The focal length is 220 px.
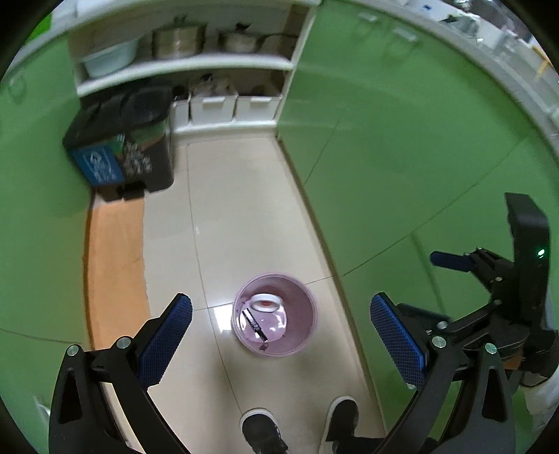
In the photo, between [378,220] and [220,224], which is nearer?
[378,220]

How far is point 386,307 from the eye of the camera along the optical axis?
0.297 feet

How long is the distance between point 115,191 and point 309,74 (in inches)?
34.77

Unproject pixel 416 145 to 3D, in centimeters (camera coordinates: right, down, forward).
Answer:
(27.6, -18.6, 34.8)

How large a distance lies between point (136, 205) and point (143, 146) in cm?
28.2

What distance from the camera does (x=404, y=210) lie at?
0.425 m

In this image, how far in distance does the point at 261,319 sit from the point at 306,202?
0.524 meters

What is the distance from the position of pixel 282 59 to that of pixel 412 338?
104.6 cm

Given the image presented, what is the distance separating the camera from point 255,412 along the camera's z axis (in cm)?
49.8

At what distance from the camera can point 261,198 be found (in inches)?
34.24

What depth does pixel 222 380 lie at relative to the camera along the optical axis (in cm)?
54.4

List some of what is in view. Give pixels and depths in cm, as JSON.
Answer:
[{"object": "green cabinets", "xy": [402, 147], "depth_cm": 38.6}, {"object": "tile floor", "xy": [238, 217], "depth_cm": 80.7}, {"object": "dark marker-like stick", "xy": [255, 325], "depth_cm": 61.2}]

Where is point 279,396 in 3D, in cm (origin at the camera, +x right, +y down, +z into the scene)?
(-0.8, 52.0, 55.8)

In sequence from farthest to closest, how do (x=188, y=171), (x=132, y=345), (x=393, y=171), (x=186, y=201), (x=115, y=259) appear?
(x=188, y=171), (x=186, y=201), (x=115, y=259), (x=393, y=171), (x=132, y=345)

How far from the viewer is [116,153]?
50.1cm

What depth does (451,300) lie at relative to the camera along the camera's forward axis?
324 millimetres

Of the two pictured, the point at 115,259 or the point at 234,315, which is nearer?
the point at 234,315

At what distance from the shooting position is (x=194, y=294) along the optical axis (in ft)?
2.123
